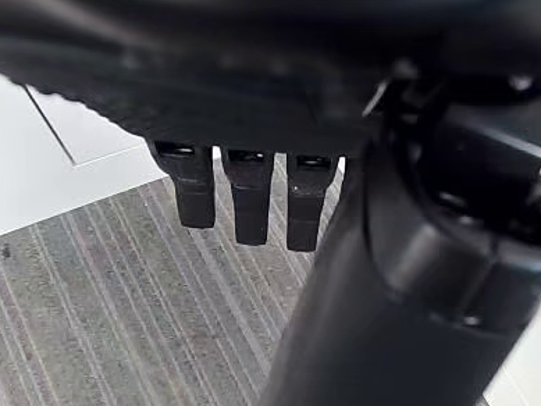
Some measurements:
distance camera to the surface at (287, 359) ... 68 millimeters
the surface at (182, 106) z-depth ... 70 millimeters
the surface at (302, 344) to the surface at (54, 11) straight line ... 53 millimeters
